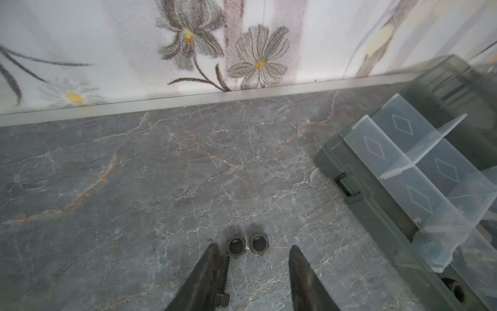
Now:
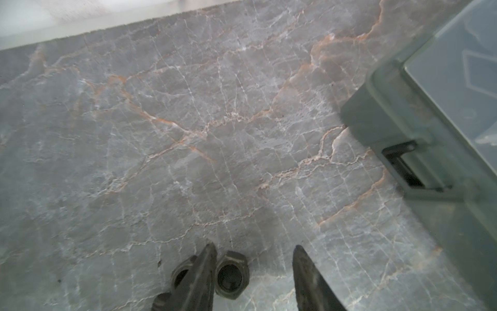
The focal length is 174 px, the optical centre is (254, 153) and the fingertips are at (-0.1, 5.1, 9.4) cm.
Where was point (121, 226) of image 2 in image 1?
[193, 217]
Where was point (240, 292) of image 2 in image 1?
[264, 253]
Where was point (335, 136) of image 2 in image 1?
[311, 172]
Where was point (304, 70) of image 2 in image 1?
[294, 136]
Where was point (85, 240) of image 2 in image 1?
[171, 225]
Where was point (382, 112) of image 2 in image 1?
[329, 160]
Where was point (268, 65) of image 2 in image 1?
[276, 133]
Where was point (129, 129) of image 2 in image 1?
[199, 162]
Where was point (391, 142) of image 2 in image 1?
[336, 174]
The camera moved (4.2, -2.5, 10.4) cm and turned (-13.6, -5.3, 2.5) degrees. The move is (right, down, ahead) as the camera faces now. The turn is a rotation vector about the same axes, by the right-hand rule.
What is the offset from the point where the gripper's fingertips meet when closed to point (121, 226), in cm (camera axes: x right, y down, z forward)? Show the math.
In image 1: (193, 217)
Lens distortion: small
Without the rotation = (193, 217) rotated by (13.6, 5.3, -2.5) degrees = (215, 174)
Parallax in x = 215 - 121 = 94 px
Pixels from centre = 215 - 254 = -39 px
Depth = (focal length * move right - pixels from centre * move ahead) / parallax = (174 * 4.2 - (-39) * 10.4) / 94 = (730.8 - (-405.6)) / 94 = 1136.4 / 94 = 12.1 cm
Right of the camera: about -9.3 cm
Down from the camera: about 4.8 cm
From the fingertips = (right, down, depth) - fingertips = (-9.3, 4.8, 12.1) - (-0.1, 5.1, 9.4) = (-9.2, -0.3, 2.7) cm
Between the fingers? no
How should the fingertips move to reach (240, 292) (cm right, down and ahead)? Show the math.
In image 1: (264, 253)
Lens distortion: small
Without the rotation = (264, 253) rotated by (13.6, 5.3, -2.5) degrees = (282, 204)
Parallax in y = 204 - 292 = -88 px
Pixels from centre = 204 - 153 = 51 px
Depth = (focal length * move down - pixels from centre * move ahead) / parallax = (174 * (-2.5) - 51 * 10.4) / (-88) = (-435 - 530.4) / (-88) = -965.4 / (-88) = 11.0 cm
Right of the camera: about -0.9 cm
Down from the camera: about 8.2 cm
From the fingertips = (right, down, depth) - fingertips = (-0.9, 8.2, 11.0) - (-0.1, 5.1, 9.4) = (-0.8, 3.1, 1.6) cm
Between the fingers? no
